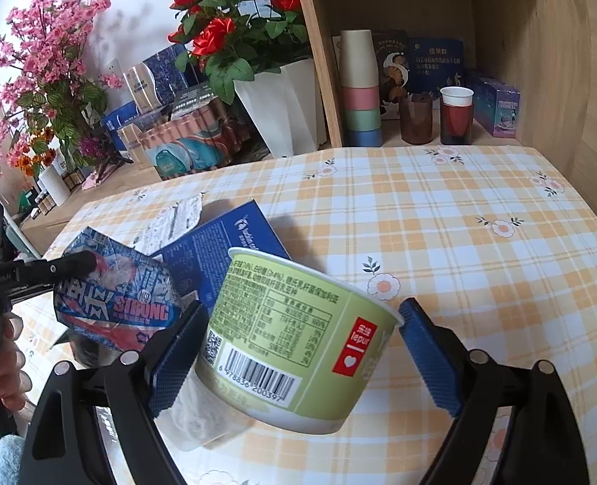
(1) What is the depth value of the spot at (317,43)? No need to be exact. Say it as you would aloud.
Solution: Thirty-two centimetres
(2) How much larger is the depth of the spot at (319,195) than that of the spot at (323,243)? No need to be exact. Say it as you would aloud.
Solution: Seven centimetres
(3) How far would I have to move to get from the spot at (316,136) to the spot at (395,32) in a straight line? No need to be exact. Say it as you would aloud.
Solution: Thirty-two centimetres
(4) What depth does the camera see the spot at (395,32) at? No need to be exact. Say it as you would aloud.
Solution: Forty-three centimetres
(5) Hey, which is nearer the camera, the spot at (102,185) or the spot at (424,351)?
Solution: The spot at (424,351)
